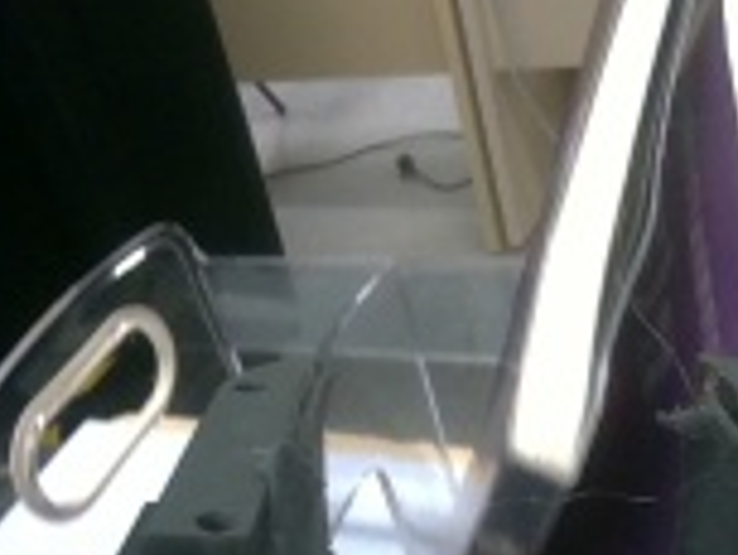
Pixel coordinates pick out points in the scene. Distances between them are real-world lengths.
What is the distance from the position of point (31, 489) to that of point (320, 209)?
184.6cm

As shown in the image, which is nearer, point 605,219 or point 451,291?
point 605,219

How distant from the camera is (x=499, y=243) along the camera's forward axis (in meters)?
1.837

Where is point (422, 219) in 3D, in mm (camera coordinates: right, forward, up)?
(102, 2003, 106)

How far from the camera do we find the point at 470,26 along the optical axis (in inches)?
63.76

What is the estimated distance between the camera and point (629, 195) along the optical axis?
12.4cm

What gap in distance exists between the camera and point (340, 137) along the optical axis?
239.6 cm

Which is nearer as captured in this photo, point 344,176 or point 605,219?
point 605,219

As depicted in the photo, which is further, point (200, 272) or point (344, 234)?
point (344, 234)

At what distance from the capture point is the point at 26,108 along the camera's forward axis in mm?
1453

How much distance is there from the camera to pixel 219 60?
1.356 meters

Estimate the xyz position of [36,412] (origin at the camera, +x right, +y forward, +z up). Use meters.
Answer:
(-0.099, 0.315, -0.041)

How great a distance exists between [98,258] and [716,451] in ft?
5.078

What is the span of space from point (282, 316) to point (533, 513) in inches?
11.25

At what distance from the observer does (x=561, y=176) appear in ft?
0.433

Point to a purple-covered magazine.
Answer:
[600, 489]

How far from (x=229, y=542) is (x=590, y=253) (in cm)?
5.9

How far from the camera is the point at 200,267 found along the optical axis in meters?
0.381
